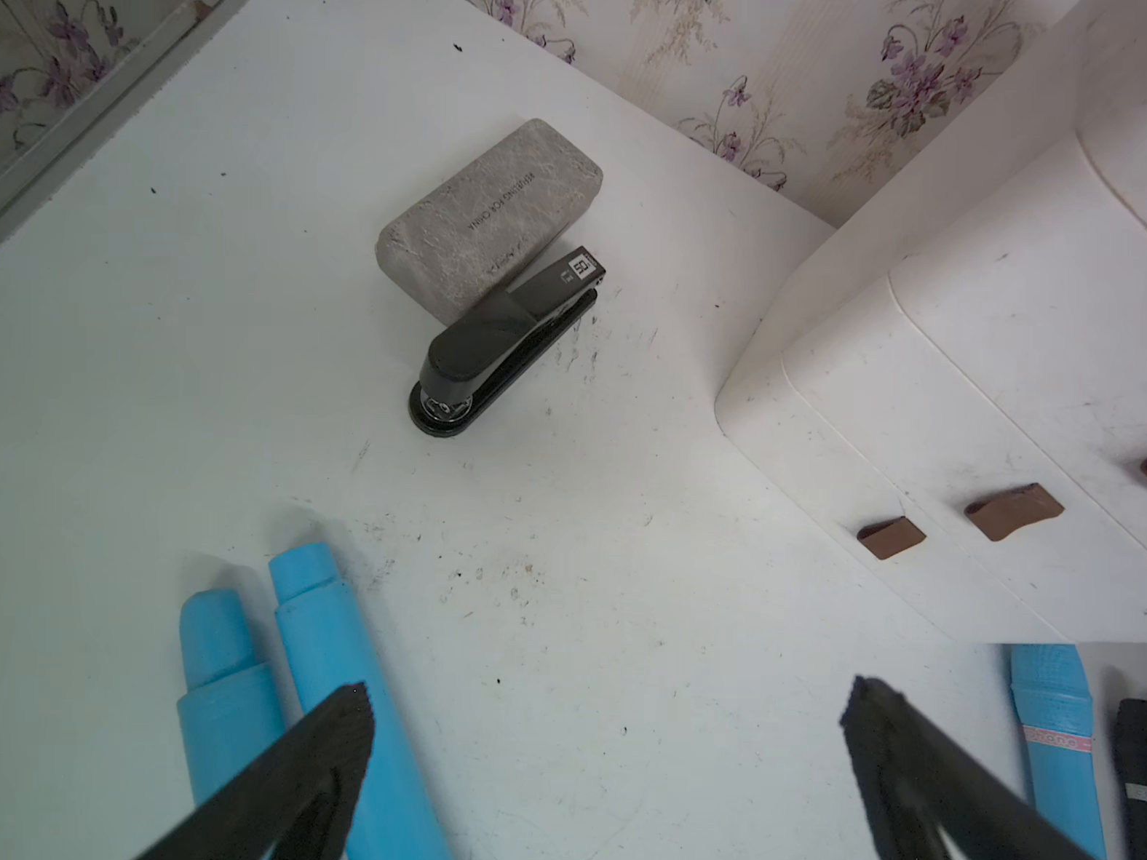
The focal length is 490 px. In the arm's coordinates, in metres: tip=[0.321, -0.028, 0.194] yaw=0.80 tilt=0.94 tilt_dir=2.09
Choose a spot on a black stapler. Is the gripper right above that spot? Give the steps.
Black stapler: pixel (516, 322)
Going straight down, the gripper lands at: (486, 678)
Gap right in the picture ≈ -0.008 m, ignoring height (the point only appears right of the landing spot because of the viewpoint)
Gap up in the picture ≈ 0.166 m
Picture right, in the arm's axes = (cos(yaw), sin(yaw)) = (cos(0.80), sin(0.80)) = (0.697, 0.717)
Picture up, in the arm's axes = (-sin(yaw), cos(yaw)) = (-0.717, 0.697)
Move = gap right × picture right + gap up × picture up = -0.008 × (0.697, 0.717) + 0.166 × (-0.717, 0.697) = (-0.125, 0.110) m
New position = tip + move = (0.321, -0.028) + (-0.125, 0.110) = (0.196, 0.082) m
Length of the move = √((-0.125)² + 0.110²) = 0.167 m
Lined up (within 0.02 m)? 0.167 ≥ 0.02, so no
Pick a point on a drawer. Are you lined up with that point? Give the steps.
Drawer: pixel (1050, 295)
Going straight down, the gripper lands at: (486, 678)
Gap right in the picture ≈ 0.155 m
Gap up in the picture ≈ 0.117 m
Picture right, in the arm's axes = (cos(yaw), sin(yaw)) = (cos(0.80), sin(0.80)) = (0.697, 0.717)
Picture up, in the arm's axes = (-sin(yaw), cos(yaw)) = (-0.717, 0.697)
Move = gap right × picture right + gap up × picture up = 0.155 × (0.697, 0.717) + 0.117 × (-0.717, 0.697) = (0.024, 0.193) m
New position = tip + move = (0.321, -0.028) + (0.024, 0.193) = (0.345, 0.165) m
Length of the move = √(0.024² + 0.193²) = 0.194 m
Lined up (within 0.02 m)? 0.194 ≥ 0.02, so no
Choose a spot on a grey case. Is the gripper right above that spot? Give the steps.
Grey case: pixel (482, 225)
Going straight down, the gripper lands at: (486, 678)
Gap right in the picture ≈ -0.031 m
Gap up in the picture ≈ 0.237 m
Picture right, in the arm's axes = (cos(yaw), sin(yaw)) = (cos(0.80), sin(0.80)) = (0.697, 0.717)
Picture up, in the arm's axes = (-sin(yaw), cos(yaw)) = (-0.717, 0.697)
Move = gap right × picture right + gap up × picture up = -0.031 × (0.697, 0.717) + 0.237 × (-0.717, 0.697) = (-0.192, 0.143) m
New position = tip + move = (0.321, -0.028) + (-0.192, 0.143) = (0.129, 0.115) m
Length of the move = √((-0.192)² + 0.143²) = 0.239 m
Lined up (within 0.02 m)? 0.239 ≥ 0.02, so no
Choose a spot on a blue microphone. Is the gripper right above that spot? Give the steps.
Blue microphone: pixel (1045, 668)
Going straight down, the gripper lands at: (486, 678)
Gap right in the picture ≈ 0.382 m
Gap up in the picture ≈ 0.003 m
Picture right, in the arm's axes = (cos(yaw), sin(yaw)) = (cos(0.80), sin(0.80)) = (0.697, 0.717)
Picture up, in the arm's axes = (-sin(yaw), cos(yaw)) = (-0.717, 0.697)
Move = gap right × picture right + gap up × picture up = 0.382 × (0.697, 0.717) + 0.003 × (-0.717, 0.697) = (0.264, 0.276) m
New position = tip + move = (0.321, -0.028) + (0.264, 0.276) = (0.585, 0.248) m
Length of the move = √(0.264² + 0.276²) = 0.382 m
Lined up (within 0.02 m)? 0.382 ≥ 0.02, so no
